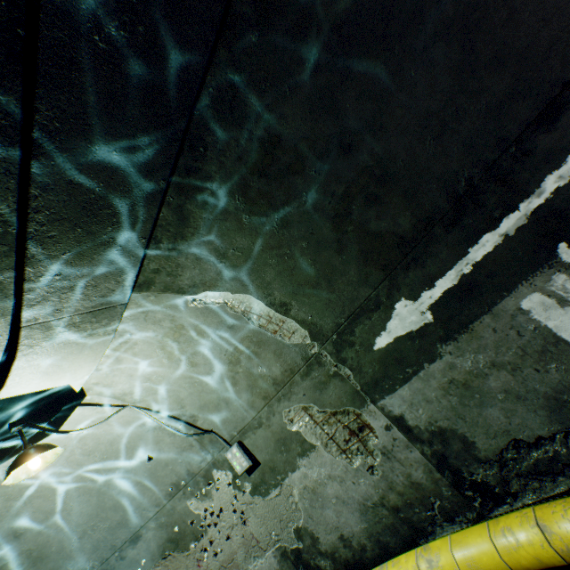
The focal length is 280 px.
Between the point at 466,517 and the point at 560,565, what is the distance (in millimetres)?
886

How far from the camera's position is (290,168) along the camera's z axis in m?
2.61

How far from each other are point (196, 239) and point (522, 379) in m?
3.41

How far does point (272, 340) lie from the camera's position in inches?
154

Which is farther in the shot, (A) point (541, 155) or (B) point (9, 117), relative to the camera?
(A) point (541, 155)

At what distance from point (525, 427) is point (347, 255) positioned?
240cm

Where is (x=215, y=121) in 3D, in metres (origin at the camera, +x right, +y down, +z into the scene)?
(-0.52, -1.22, 2.13)

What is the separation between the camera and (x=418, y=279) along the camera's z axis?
298 centimetres

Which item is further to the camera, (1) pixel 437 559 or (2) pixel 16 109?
(1) pixel 437 559

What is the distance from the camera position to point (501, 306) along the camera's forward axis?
8.77 ft

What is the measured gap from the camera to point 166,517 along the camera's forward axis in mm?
4555

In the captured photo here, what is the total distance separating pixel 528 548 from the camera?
8.21ft

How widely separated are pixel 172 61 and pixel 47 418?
388 cm

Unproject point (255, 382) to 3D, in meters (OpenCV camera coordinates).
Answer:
(-0.45, 1.46, 4.27)

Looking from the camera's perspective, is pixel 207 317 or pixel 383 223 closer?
pixel 383 223

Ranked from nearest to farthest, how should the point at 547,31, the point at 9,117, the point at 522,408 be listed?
1. the point at 9,117
2. the point at 547,31
3. the point at 522,408

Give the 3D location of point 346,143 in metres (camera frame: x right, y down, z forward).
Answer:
(0.54, -1.26, 2.54)

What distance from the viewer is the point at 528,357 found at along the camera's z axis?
8.67 feet

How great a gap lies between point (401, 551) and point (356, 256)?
3.85 m

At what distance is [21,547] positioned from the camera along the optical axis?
12.6 ft

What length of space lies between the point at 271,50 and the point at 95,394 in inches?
167

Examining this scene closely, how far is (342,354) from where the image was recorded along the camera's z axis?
3.64 metres

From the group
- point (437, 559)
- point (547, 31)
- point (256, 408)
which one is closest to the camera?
point (547, 31)
